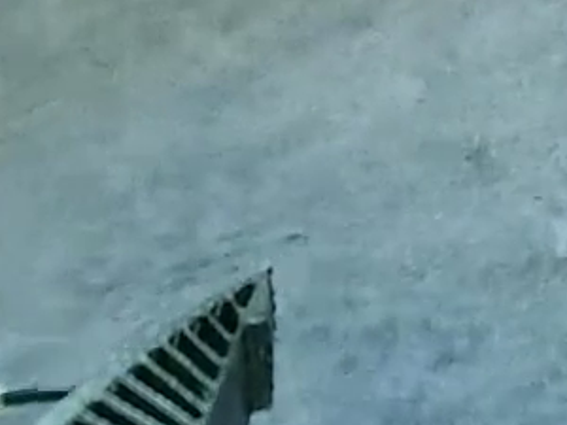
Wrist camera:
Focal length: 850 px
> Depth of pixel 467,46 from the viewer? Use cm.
26.1
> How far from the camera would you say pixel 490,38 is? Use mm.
260
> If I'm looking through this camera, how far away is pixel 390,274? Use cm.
22.8
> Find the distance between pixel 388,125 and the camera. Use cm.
25.4
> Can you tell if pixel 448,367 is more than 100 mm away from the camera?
Yes.
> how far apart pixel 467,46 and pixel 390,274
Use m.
0.081
